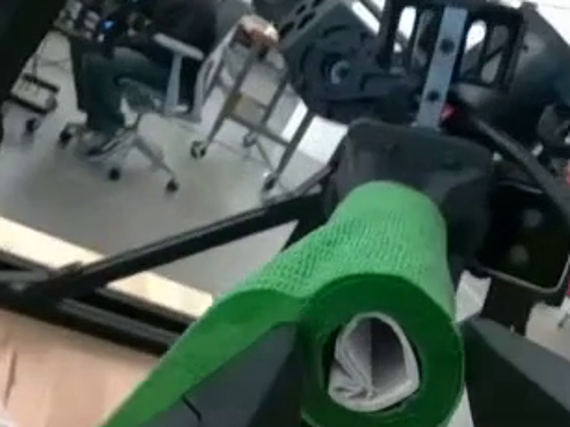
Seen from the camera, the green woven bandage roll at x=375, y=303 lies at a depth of 0.1 m.
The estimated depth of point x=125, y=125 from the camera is 3.1 m.
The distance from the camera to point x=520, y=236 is 0.3 m.
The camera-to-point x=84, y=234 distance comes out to 2.5 m.
